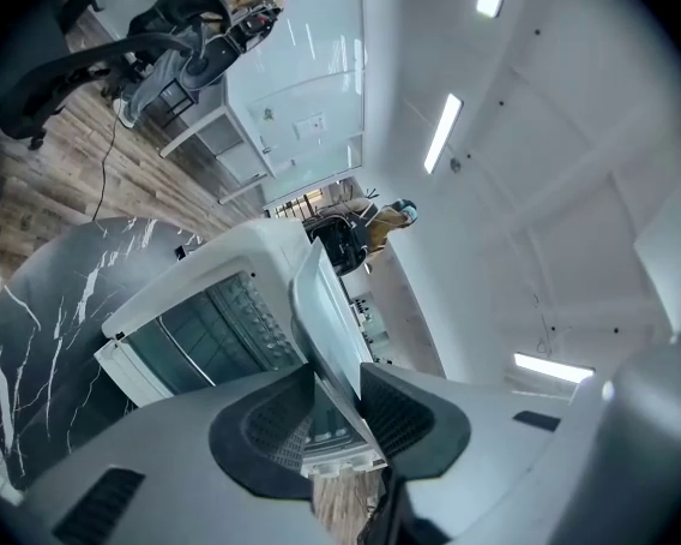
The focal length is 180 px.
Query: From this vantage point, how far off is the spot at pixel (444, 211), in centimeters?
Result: 325.9 cm or so.
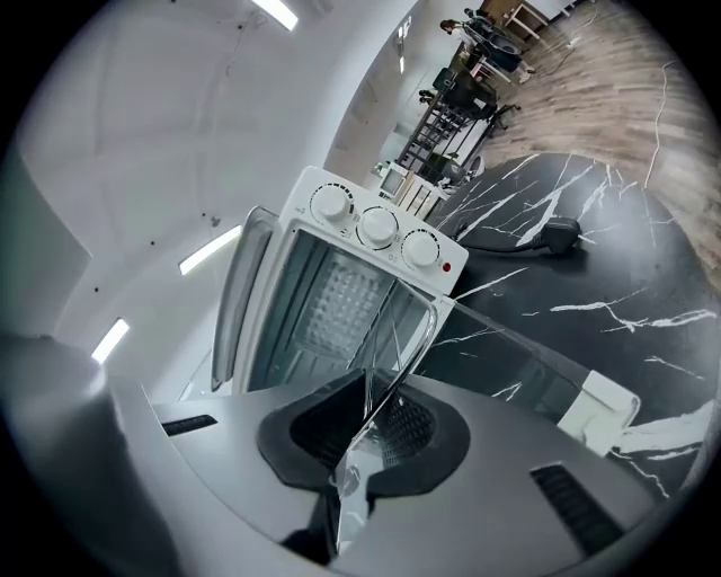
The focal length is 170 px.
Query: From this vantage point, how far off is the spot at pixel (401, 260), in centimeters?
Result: 20.8 cm or so.
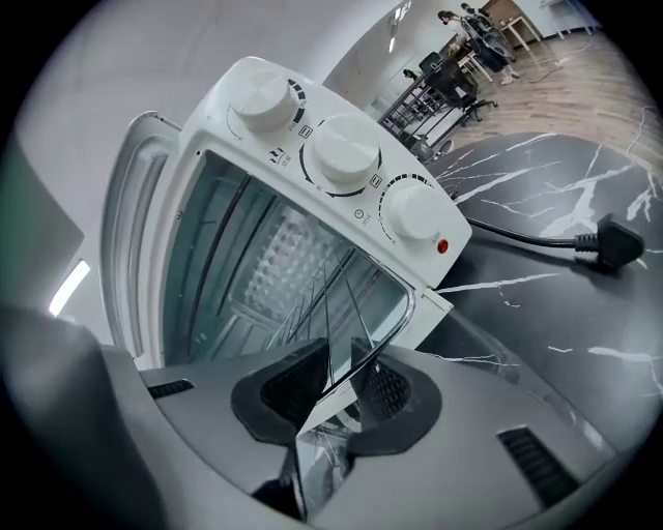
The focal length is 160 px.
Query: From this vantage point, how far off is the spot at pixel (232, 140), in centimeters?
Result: 7.2 cm or so.
